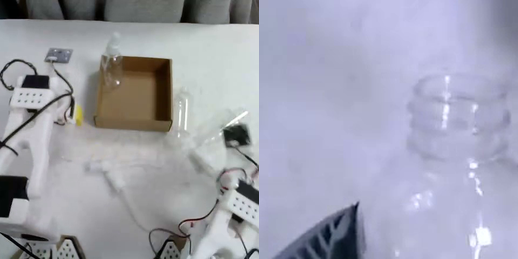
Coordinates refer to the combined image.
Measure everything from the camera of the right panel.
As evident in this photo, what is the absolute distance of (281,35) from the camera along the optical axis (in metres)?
0.175

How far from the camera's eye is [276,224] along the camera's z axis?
0.192 metres

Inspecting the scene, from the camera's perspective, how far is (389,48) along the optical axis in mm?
173

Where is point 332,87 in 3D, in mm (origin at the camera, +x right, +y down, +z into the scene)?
(-19, -14, 178)

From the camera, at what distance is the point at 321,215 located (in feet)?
0.625

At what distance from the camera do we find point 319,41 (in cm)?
17.4

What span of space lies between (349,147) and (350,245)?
6.3 centimetres

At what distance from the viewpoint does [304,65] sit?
17.7cm

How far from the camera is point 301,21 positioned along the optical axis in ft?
0.568

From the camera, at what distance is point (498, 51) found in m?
0.172

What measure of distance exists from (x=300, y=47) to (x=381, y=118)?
35 mm

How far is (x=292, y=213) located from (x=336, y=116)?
0.040 m

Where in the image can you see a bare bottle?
(456, 127)

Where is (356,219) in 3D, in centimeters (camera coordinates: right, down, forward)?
(-0.8, 2.2, 12.7)

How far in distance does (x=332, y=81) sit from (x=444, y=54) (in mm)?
38
